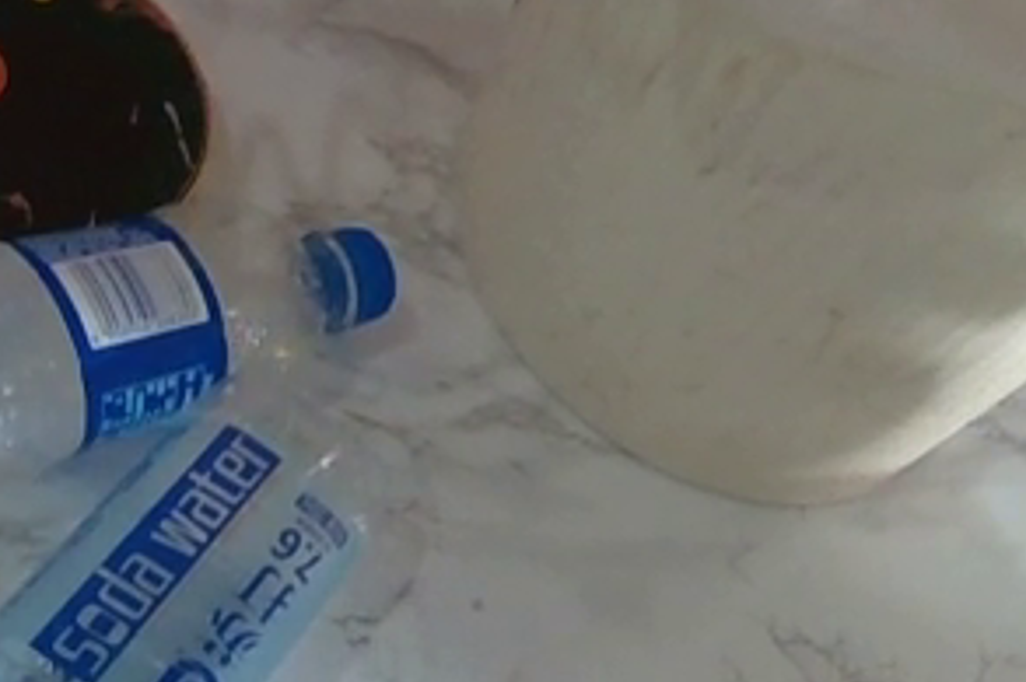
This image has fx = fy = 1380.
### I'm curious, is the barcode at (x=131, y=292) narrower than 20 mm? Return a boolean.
false

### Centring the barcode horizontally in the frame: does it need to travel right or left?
right

